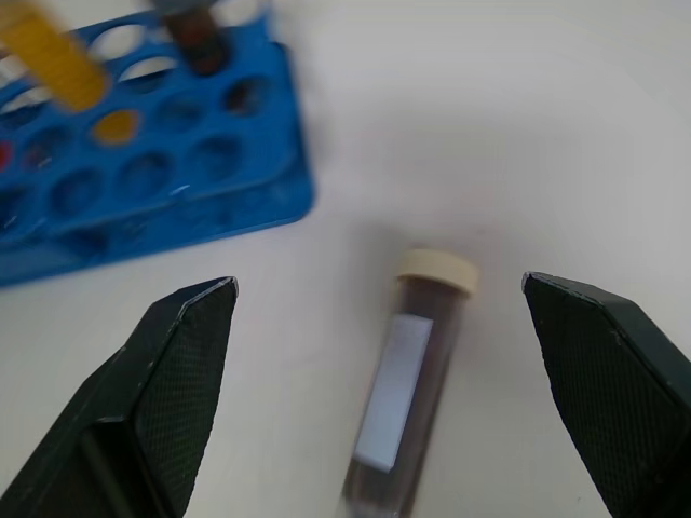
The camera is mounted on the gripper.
Distance of the brown tube located at (402, 386) from the lens? [centimeters] Round it. Reply in plain English.

The brown tube located at (402, 386) sits about 16 cm away.

For this image, determine the depth of the spot at pixel (341, 167). [centimeters] Round it. Reply in plain English.

Estimated at 23 cm.

Estimate the camera's range to the spot at pixel (209, 309). [centimeters] Round it. Reply in plain English.

Its depth is about 8 cm.

What's the z-distance of the spot at pixel (200, 446) from the camera? [centimeters] Round it. Reply in plain English.

It's 8 cm away.

Depth ordering question: the spot at pixel (627, 434) in front of the spot at pixel (387, 447) relative to the camera?

yes

